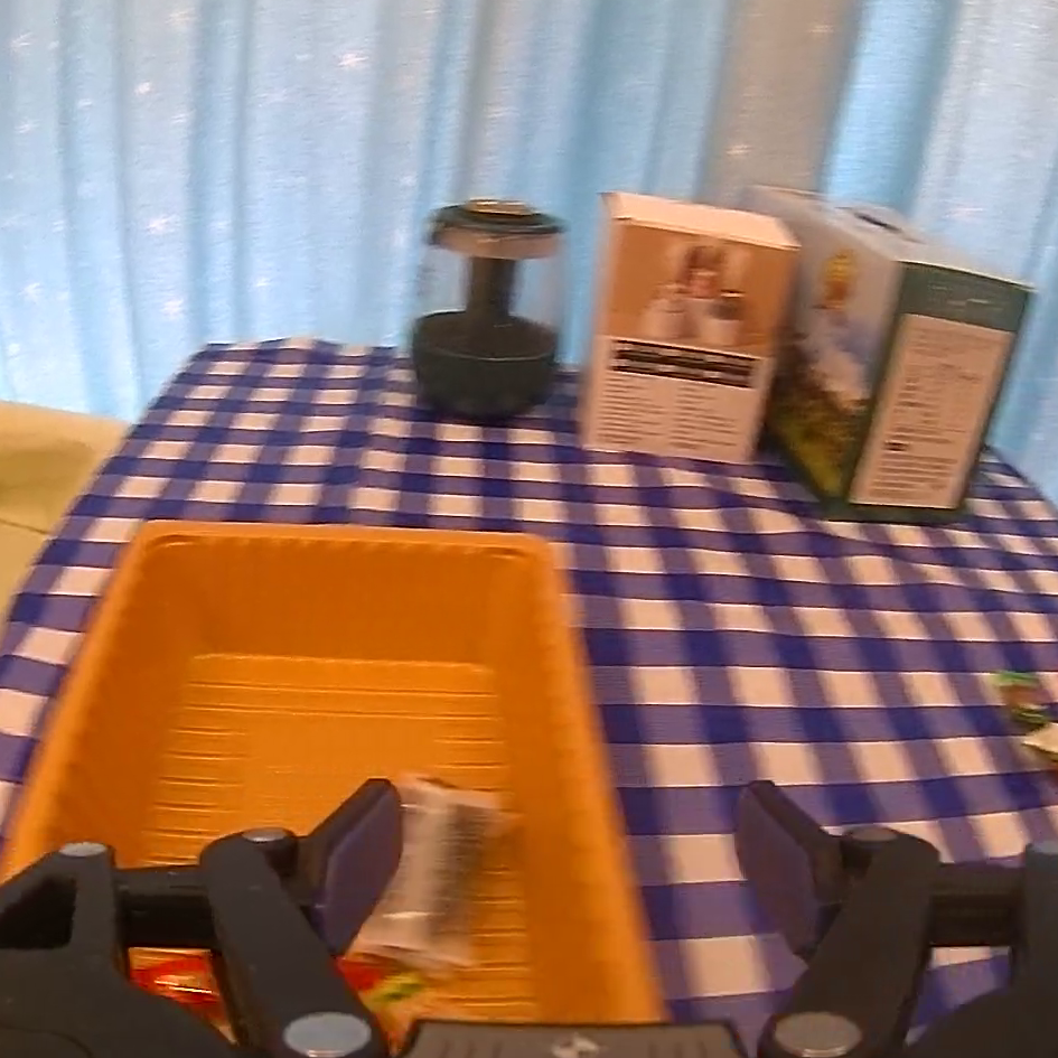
Carrying the dark silver packet to the white box at <686, 334> means a horizontal move to the right in the frame.
For the dark jar to get to the green box at <910, 378>, it must be dragged across the image to the right.
To be in the horizontal centre of the wrist-camera image, the orange tray at <339, 546> would need to be nudged to the right.
In the frame, the yellow-green candy relative to the white box at <686, 334> is on the left.
Considering only the image's vertical axis, the way the white box at <686, 334> lies from the orange tray at <339, 546> is up.
